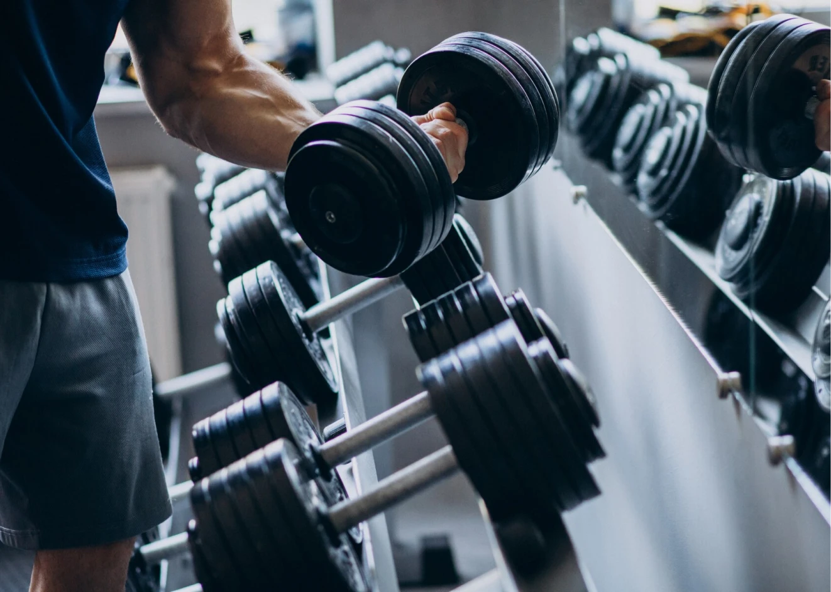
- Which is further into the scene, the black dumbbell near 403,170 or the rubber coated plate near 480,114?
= rubber coated plate
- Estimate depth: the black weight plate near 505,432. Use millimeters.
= 1357
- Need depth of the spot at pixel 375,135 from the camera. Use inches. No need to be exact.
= 54
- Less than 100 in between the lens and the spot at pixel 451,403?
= Yes
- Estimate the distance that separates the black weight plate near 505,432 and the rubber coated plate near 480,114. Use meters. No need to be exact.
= 0.43
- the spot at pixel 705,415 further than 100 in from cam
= No
